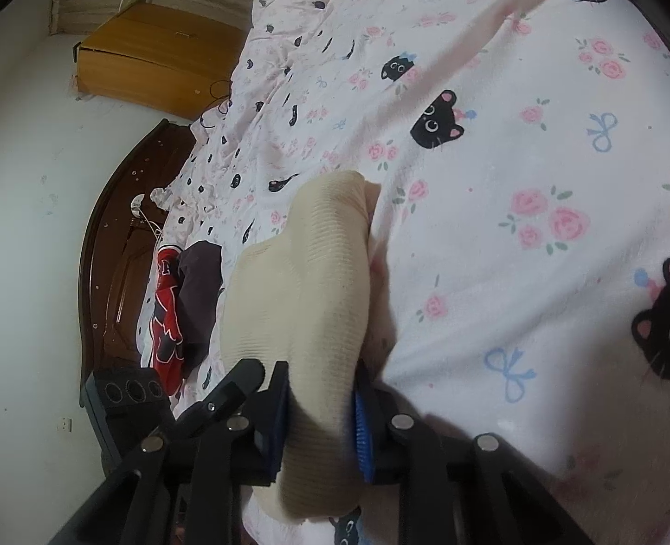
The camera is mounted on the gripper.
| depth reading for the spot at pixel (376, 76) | 18.4 cm |
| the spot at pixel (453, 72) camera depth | 11.2 cm |
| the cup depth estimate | cup not found |
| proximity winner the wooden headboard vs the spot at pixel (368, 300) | the spot at pixel (368, 300) |
